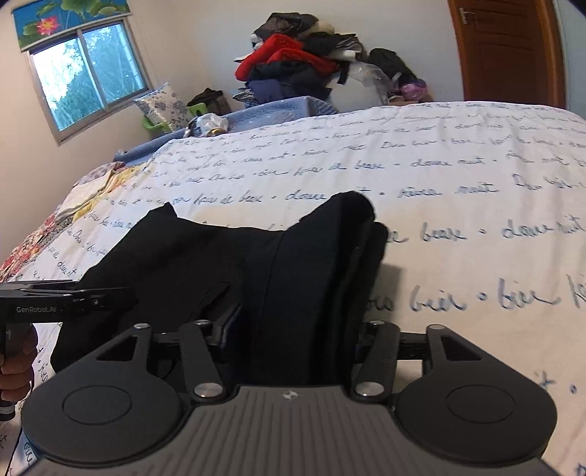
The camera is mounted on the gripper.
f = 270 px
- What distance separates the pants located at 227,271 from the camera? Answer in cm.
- 19 cm
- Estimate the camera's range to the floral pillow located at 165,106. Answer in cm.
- 200 cm
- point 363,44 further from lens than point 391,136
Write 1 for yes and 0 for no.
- 1
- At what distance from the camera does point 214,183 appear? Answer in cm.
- 41 cm
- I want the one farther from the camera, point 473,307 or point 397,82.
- point 397,82
